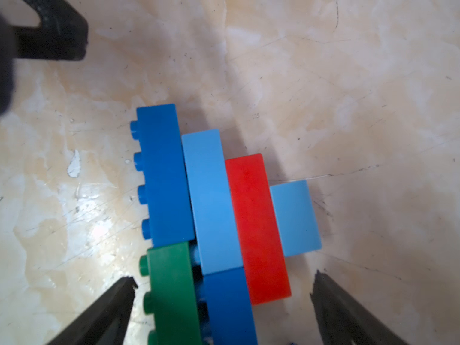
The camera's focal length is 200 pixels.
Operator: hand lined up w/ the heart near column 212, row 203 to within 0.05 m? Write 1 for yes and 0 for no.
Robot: 1
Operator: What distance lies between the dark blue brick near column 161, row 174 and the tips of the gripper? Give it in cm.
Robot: 6.0 cm
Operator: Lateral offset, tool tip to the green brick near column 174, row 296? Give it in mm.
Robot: 21 mm to the left
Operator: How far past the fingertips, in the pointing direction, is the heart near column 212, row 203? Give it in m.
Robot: 0.021 m
